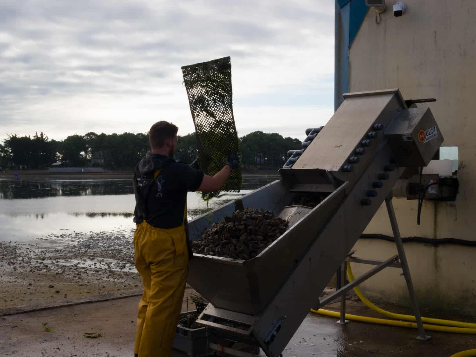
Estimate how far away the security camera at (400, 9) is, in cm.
630.1
